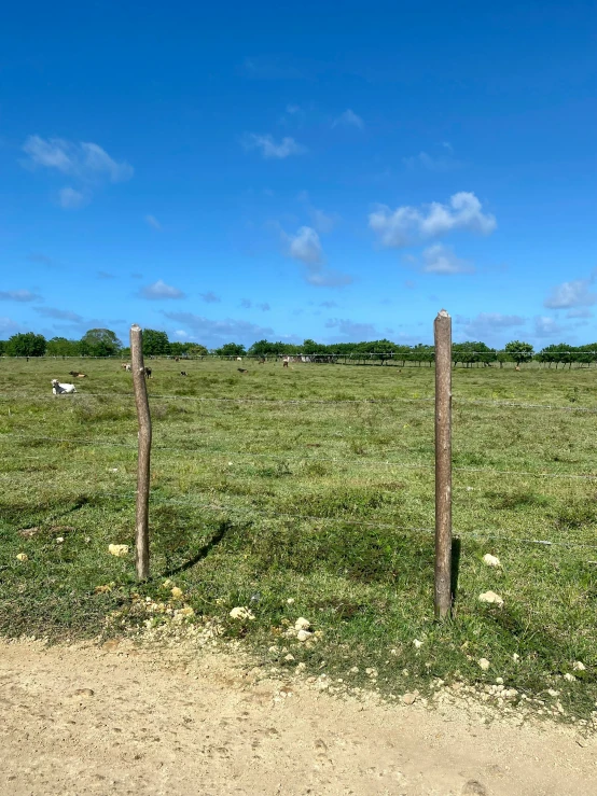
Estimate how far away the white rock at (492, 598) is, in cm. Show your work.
Opposite edges: (479, 595), (503, 601)
Real span: about 25.2 cm
Apparent span = sqrt((503 - 479)^2 + (601 - 595)^2) = 25 px
Focal length: about 570 px
Depth = focal length * real span / apparent span = 570 * 25.2 / 25 = 574.6 cm
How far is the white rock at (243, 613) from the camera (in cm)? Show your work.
Opposite edges: (229, 616), (254, 616)
Real span: about 24.0 cm
Apparent span = 254 - 229 = 25 px
Depth = focal length * real span / apparent span = 570 * 24.0 / 25 = 547.2 cm
